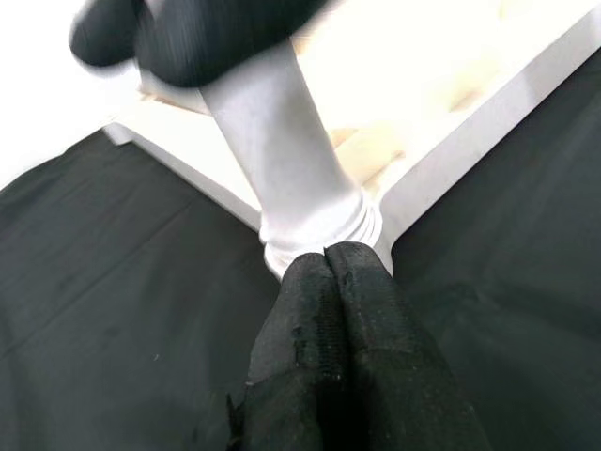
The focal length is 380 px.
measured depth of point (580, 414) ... 13cm
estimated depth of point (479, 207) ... 21cm
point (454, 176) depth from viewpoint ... 21cm
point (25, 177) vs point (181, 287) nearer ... point (181, 287)
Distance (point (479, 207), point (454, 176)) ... 2cm
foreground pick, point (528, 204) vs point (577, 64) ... point (528, 204)
